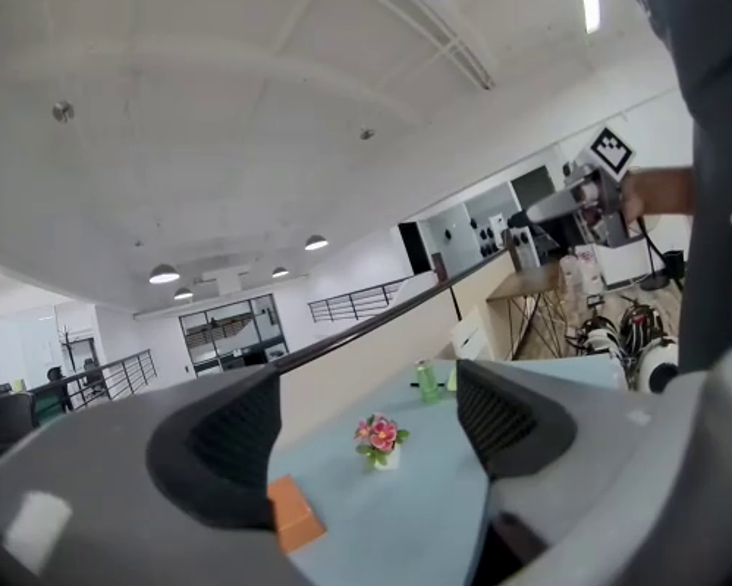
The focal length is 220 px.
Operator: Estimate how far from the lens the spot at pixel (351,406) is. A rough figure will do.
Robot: Maybe 0.8 m.
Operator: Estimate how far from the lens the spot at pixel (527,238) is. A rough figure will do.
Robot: Maybe 4.1 m.
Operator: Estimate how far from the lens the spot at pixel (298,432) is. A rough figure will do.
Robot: Maybe 0.7 m.
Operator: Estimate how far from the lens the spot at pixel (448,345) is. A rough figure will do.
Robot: Maybe 1.3 m.
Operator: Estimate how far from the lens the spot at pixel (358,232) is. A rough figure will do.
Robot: Maybe 5.2 m.
